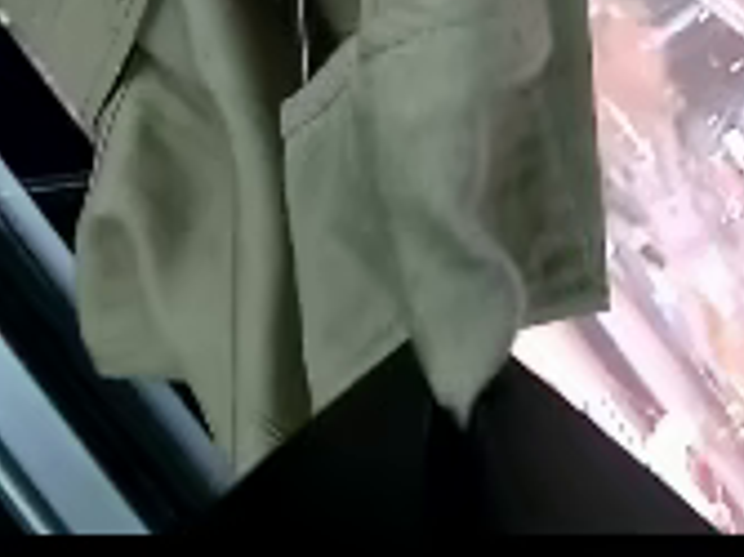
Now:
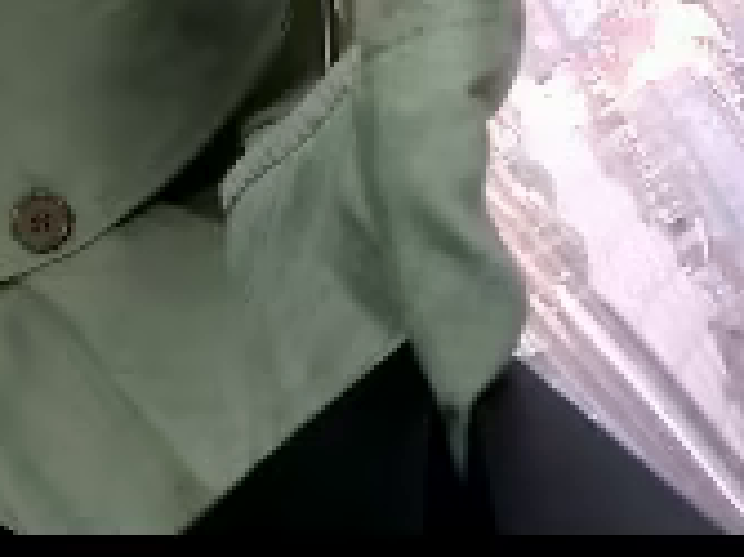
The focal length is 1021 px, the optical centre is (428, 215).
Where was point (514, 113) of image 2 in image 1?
out of view
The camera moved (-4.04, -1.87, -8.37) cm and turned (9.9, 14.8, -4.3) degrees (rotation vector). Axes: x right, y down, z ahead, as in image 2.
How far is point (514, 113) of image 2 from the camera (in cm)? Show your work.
Match in image 1: out of view, so can't triangulate
Estimated depth: about 50.6 cm
